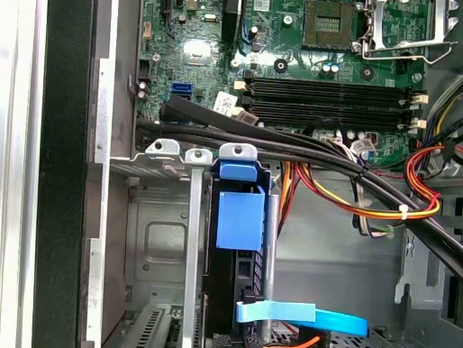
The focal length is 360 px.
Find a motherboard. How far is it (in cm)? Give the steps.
Pixel: (265, 56)
Endpoints: (139, 65), (422, 79)
Span in the image = sqrt((422 - 139)^2 + (79 - 65)^2) = 283 px
Real span ≈ 24.2 cm
Distance from the camera = focal length * real span / span in the image = 360 * 24.2 / 283 = 30.8 cm
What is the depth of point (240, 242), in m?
0.159
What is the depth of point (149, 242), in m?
0.317
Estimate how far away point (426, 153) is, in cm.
28.1
